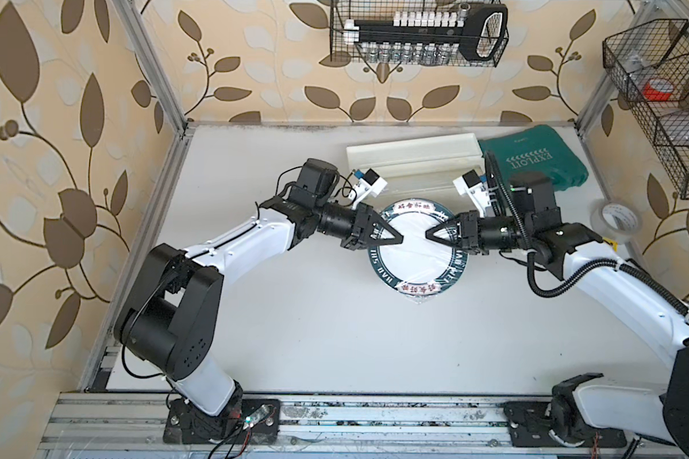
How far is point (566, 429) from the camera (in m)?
0.673
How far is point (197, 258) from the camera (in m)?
0.495
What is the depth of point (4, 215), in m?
0.658
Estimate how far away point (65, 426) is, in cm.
75.5
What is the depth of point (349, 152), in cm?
106.4
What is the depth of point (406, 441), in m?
0.744
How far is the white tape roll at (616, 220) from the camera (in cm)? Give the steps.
Real span ≈ 11.8 cm
Edge pixels: (591, 210), (640, 229)
Span in pixels = sqrt((640 - 591)^2 + (229 - 210)^2) = 53 px
Focal length ≈ 420 px
Distance from the camera = focal length * real span / span in pixels = 420 * 11.8 / 53 = 93.5 cm
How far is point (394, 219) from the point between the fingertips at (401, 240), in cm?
4.2
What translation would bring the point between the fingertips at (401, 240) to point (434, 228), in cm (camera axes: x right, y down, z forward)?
5.8, -2.4, -1.2
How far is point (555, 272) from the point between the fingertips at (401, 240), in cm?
26.3
